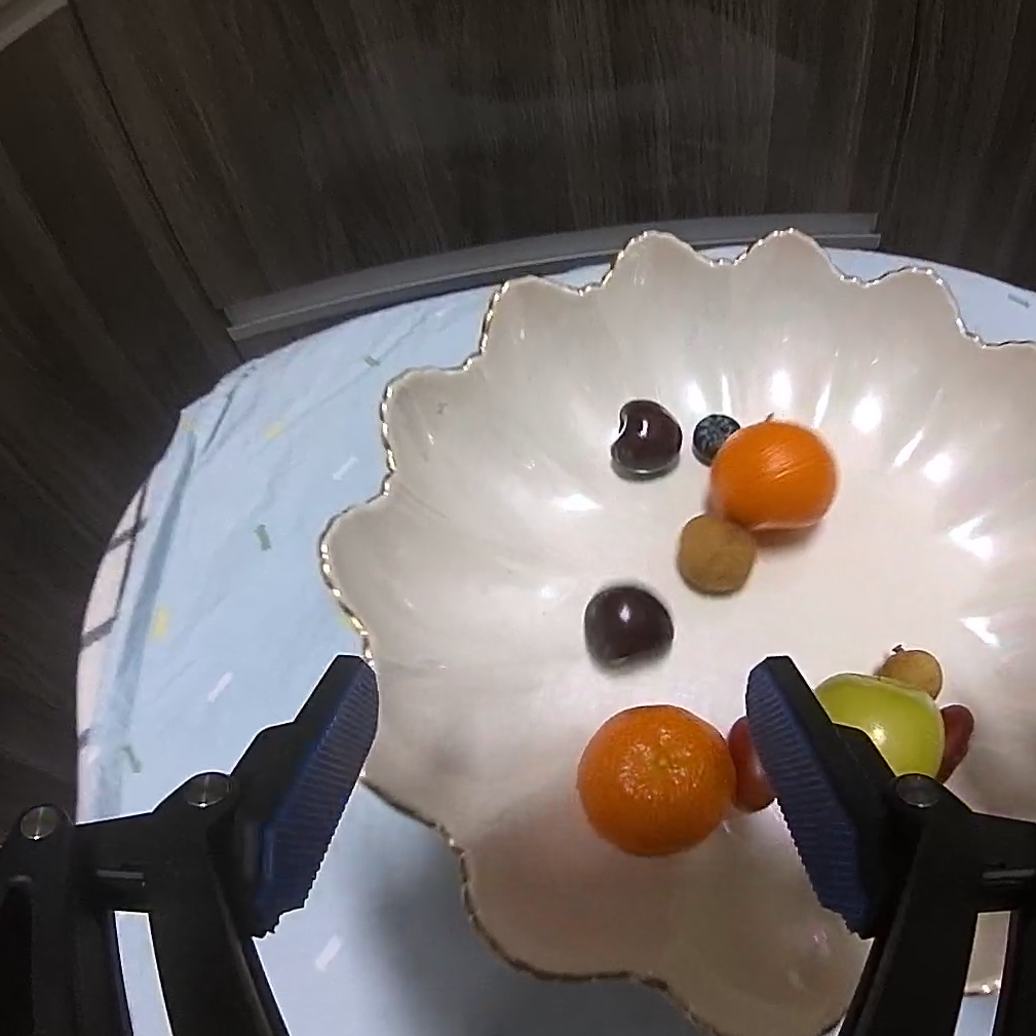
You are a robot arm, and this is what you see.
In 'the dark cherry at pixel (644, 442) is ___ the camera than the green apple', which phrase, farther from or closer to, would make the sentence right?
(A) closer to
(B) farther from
(B)
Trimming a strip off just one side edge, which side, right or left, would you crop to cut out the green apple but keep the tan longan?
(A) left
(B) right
(B)
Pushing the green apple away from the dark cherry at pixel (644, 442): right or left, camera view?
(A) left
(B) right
(B)
